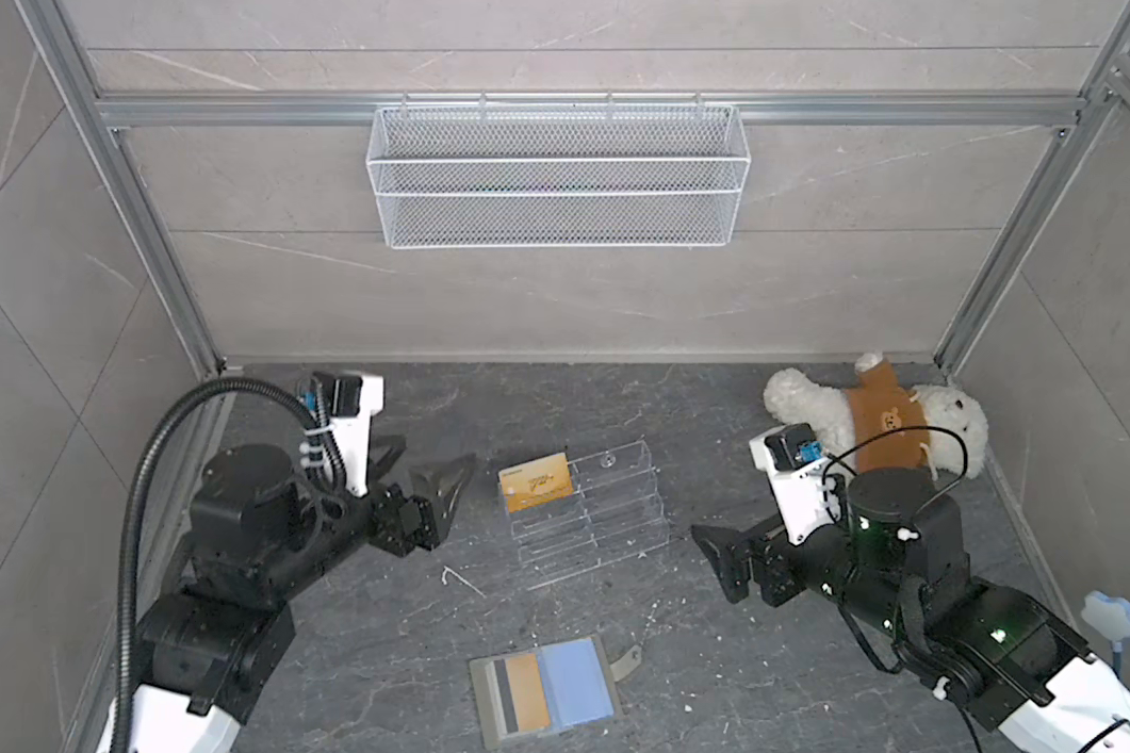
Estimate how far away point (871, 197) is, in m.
1.052
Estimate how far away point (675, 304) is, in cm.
118.0
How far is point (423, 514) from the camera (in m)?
0.596
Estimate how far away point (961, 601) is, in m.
0.549
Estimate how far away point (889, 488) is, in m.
0.543
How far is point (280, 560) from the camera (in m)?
0.540
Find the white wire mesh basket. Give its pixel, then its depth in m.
(469, 186), 0.900 m
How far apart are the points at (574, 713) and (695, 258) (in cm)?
65.2
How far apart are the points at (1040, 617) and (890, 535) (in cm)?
10.6
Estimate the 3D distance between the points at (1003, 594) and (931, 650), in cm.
6.6
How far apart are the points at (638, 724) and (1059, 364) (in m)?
0.732
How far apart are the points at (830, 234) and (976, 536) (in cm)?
45.2
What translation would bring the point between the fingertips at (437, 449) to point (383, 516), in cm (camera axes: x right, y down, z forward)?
-2.8, 4.8, -9.1
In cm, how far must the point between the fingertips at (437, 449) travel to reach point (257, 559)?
21.0
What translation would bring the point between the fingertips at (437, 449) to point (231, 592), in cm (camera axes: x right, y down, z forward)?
-11.4, 9.0, -16.7
